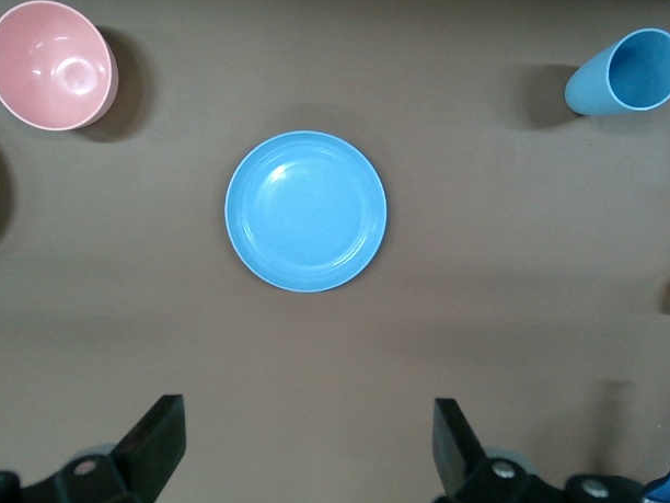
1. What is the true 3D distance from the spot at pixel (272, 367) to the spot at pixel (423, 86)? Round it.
Roughly 0.42 m.
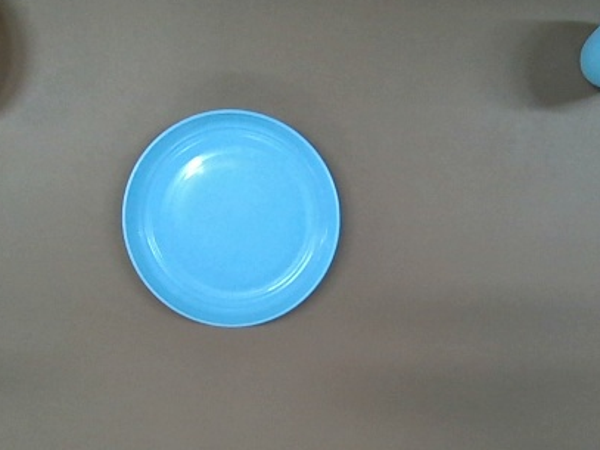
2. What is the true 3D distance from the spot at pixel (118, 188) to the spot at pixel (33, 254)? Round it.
Roughly 0.11 m.
